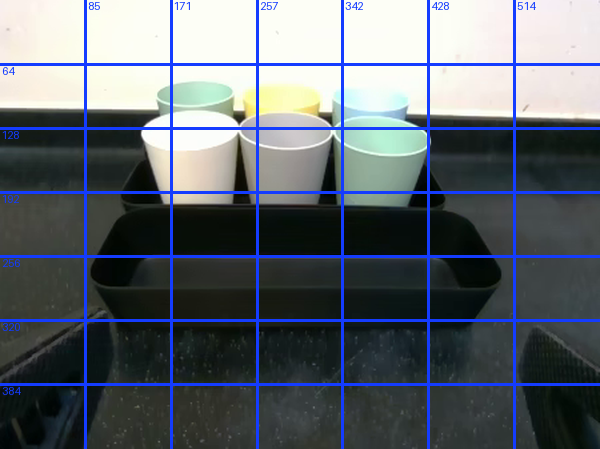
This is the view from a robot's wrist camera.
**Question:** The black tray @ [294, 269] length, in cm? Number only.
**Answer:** 26.6

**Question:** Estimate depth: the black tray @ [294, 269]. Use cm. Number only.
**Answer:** 33.6

